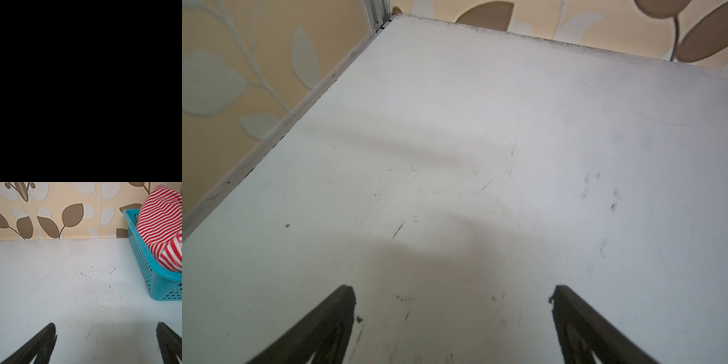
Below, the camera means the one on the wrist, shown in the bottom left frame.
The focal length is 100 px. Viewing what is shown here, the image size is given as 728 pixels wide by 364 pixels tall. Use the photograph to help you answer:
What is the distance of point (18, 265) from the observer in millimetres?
356

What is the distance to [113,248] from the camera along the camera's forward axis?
37.7 centimetres

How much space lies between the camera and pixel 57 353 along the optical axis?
173mm

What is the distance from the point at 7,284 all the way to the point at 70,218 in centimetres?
31.4

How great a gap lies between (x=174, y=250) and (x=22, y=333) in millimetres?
278

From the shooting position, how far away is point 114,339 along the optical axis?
172 mm

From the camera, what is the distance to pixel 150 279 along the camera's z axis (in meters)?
0.187

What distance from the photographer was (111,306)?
21.3cm

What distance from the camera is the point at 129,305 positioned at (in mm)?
210

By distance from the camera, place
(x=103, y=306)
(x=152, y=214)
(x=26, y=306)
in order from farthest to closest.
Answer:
(x=152, y=214) → (x=26, y=306) → (x=103, y=306)

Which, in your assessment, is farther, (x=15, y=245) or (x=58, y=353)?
(x=15, y=245)

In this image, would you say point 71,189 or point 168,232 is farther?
point 71,189

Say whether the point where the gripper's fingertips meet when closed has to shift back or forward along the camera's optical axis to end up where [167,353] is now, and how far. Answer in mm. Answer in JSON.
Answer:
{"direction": "back", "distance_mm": 21}

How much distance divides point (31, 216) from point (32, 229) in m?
0.054

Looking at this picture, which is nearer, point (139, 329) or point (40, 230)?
point (139, 329)

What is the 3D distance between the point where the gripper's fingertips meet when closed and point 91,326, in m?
0.108

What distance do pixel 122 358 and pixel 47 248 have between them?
0.403m

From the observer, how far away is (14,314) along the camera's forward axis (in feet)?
0.768

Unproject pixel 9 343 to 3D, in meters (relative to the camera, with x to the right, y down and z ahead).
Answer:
(-0.132, 0.110, 0.194)

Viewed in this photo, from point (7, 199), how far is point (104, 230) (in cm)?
38.5

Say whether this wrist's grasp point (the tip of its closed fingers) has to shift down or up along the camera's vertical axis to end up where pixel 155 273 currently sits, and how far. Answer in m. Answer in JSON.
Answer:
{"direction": "up", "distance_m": 0.047}

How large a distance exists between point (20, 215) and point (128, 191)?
0.447 m

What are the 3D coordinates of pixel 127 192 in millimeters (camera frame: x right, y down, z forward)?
(141, -284, 363)

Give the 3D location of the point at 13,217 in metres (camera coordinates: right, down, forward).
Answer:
(-0.319, -0.219, 0.475)

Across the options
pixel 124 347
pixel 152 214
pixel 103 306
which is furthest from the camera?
pixel 152 214

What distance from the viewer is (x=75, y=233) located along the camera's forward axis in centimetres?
48.5

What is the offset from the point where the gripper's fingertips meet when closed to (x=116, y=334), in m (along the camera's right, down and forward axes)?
(0.032, 0.053, 0.082)
